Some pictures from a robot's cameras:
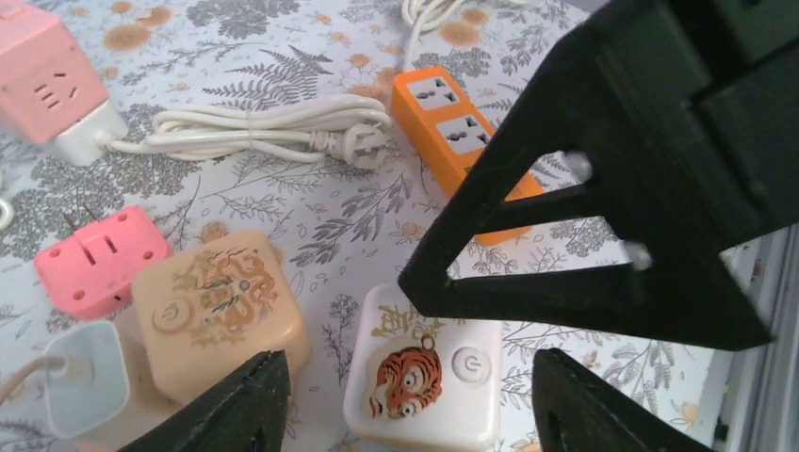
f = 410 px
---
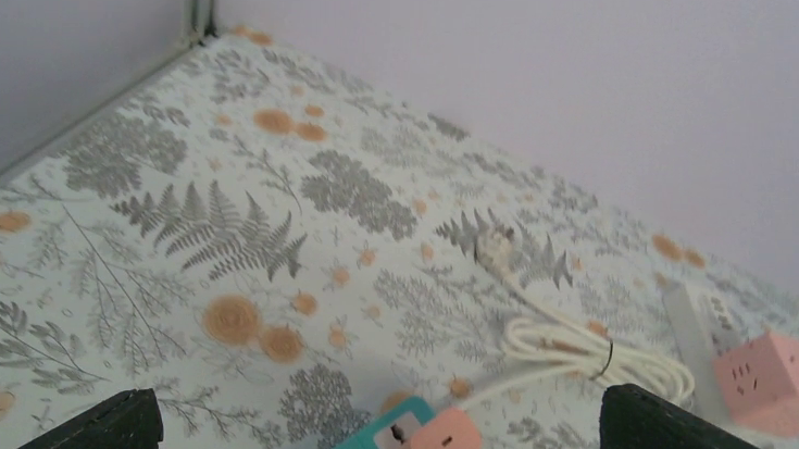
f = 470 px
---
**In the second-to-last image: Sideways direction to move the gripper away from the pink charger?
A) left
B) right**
B

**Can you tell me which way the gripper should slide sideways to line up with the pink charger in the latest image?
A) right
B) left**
A

